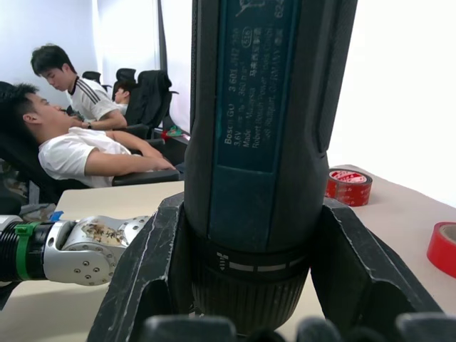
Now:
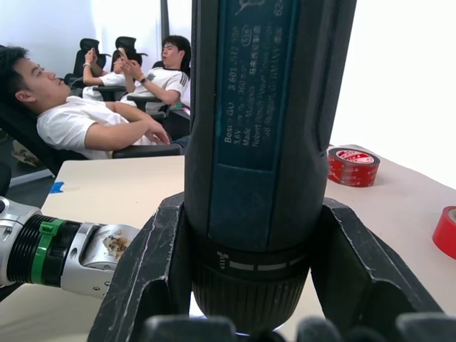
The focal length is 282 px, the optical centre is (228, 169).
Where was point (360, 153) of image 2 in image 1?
[353, 173]
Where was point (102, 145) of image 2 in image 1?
[102, 170]
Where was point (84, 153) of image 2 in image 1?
[83, 181]
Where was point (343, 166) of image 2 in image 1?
[336, 186]
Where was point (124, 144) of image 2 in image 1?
[123, 170]
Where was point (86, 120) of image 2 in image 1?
[86, 146]
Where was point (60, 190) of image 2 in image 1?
[60, 218]
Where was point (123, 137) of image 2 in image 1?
[122, 163]
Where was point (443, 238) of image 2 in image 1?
[436, 254]
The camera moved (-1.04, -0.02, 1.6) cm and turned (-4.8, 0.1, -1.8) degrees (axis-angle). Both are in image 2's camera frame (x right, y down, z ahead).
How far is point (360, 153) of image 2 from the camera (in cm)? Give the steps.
Same point in image 1: (353, 173)
Lens distortion: small
With the camera's turn undone = (353, 173) rotated by (4.8, -0.1, 1.8) degrees = (353, 153)
Shift in x = 353 - 360 = -7 px, too small to triangulate
Estimated depth ~ 62.6 cm
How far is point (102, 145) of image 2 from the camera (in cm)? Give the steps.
Same point in image 1: (102, 170)
Lens distortion: small
With the camera's turn undone = (102, 170) rotated by (4.8, -0.1, 1.8) degrees = (101, 142)
Shift in y = 142 - 145 = -3 px, too small to triangulate
Estimated depth ~ 97.9 cm
